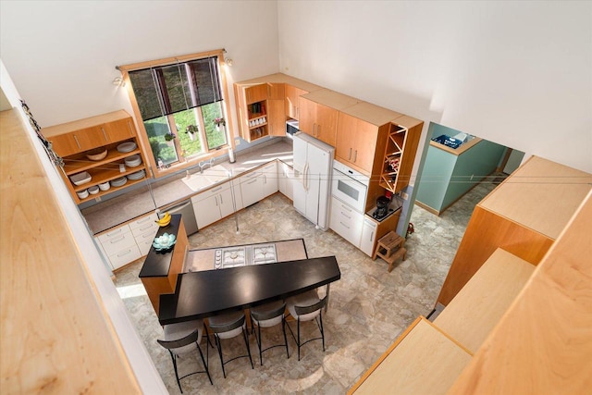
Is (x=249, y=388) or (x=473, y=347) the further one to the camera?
(x=249, y=388)

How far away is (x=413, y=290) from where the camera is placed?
15.6ft

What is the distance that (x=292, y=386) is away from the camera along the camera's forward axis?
12.2 feet

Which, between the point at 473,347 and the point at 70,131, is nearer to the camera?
the point at 473,347

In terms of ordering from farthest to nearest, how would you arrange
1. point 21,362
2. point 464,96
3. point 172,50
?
point 172,50
point 464,96
point 21,362

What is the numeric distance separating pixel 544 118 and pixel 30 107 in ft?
19.4

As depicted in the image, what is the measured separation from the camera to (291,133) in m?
5.95

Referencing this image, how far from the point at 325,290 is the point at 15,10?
16.8 feet

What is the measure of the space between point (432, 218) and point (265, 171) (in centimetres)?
340

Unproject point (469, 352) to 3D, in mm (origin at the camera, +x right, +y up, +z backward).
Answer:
(1143, -1024, -2061)

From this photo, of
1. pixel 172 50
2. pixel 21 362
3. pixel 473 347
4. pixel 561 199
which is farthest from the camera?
pixel 172 50

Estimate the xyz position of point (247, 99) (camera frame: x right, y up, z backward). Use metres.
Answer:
(-0.86, 1.74, -5.54)

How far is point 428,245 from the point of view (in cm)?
548

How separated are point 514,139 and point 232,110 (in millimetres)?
4382

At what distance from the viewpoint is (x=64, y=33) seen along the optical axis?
3.81 m

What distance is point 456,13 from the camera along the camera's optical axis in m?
3.41

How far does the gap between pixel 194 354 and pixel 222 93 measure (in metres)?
4.13

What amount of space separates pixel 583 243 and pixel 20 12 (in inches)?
204

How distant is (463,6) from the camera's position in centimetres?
333

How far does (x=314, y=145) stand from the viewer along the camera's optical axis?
5.03 metres

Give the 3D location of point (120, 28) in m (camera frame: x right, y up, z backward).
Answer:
(-2.32, 2.24, -4.14)

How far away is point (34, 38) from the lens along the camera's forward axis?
3.66m
